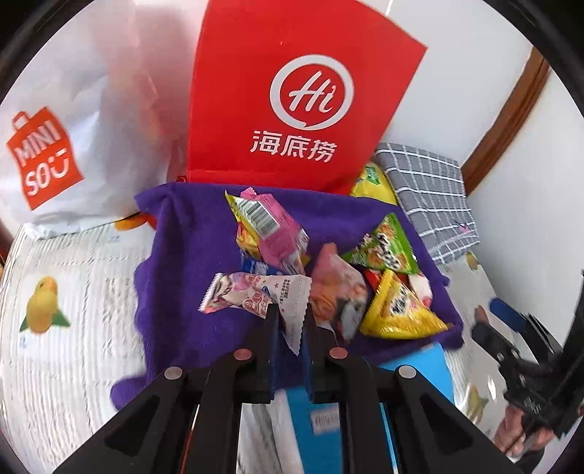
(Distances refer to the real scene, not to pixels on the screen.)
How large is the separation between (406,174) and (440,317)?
0.25 metres

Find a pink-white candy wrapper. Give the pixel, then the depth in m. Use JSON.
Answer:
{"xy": [256, 294], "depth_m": 0.142}

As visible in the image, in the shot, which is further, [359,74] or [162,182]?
[162,182]

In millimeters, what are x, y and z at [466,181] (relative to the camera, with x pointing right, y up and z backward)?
(531, 214, -483)

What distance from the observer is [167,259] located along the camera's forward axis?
175 mm

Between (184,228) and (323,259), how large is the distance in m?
0.14

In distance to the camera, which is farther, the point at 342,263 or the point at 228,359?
the point at 342,263

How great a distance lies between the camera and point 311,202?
0.27m

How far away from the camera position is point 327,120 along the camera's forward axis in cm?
20.3

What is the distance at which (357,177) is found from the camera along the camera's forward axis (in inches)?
11.49

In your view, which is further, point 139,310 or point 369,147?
point 369,147

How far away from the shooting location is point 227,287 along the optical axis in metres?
0.16

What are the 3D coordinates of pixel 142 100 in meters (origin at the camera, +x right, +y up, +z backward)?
(-0.136, 0.143, -0.139)

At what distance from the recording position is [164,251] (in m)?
0.17

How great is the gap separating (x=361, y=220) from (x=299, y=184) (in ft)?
0.35

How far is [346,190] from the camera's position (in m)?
0.30

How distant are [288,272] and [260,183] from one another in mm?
133

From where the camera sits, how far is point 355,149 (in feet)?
0.80
